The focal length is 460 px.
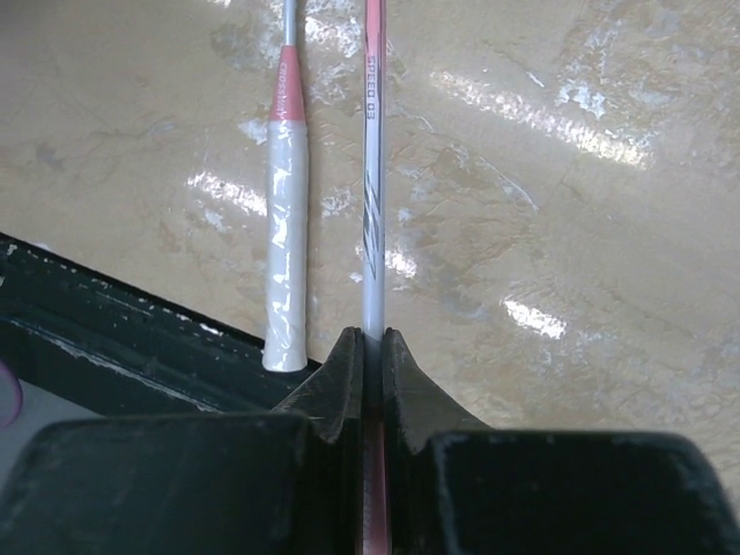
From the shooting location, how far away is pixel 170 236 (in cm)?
32.6

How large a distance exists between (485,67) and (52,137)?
11.84 inches

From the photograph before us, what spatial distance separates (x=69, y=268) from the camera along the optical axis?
1.120 ft

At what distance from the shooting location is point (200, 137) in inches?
11.99

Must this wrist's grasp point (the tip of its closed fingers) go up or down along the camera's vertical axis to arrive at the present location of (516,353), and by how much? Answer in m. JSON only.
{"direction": "down", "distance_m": 0.029}

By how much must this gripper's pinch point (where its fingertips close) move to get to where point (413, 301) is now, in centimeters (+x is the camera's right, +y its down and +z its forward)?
(2.5, -0.7, 16.3)

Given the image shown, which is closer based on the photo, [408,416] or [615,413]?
[408,416]

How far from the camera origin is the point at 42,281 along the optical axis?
34.7 centimetres

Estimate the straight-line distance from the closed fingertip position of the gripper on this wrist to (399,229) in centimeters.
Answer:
16.2

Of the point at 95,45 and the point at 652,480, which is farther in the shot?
the point at 95,45

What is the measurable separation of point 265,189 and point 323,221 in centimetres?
4.5

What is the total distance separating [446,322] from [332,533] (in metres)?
0.258

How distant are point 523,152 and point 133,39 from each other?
0.860 feet

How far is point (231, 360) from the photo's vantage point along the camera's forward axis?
0.340 metres

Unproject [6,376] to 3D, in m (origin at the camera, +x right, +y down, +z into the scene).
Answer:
(-0.307, 0.075, 0.370)

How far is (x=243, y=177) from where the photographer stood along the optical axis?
307 millimetres

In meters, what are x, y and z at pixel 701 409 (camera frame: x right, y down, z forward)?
(0.217, 0.084, 0.303)

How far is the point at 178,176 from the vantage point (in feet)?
1.029

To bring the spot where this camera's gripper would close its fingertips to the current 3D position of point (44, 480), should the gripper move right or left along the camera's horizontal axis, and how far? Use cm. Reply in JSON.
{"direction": "left", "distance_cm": 2.2}

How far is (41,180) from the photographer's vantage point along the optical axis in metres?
0.330

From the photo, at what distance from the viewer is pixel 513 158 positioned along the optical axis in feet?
0.918

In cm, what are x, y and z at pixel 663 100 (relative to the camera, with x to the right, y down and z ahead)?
(16.4, -10.7, 26.0)

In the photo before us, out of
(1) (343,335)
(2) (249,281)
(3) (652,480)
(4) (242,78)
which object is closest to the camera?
(3) (652,480)

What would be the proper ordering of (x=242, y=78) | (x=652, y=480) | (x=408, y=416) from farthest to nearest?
(x=242, y=78) → (x=408, y=416) → (x=652, y=480)

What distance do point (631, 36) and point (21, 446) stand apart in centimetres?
54.9

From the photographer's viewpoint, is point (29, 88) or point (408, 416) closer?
point (408, 416)

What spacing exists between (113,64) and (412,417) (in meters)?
0.335
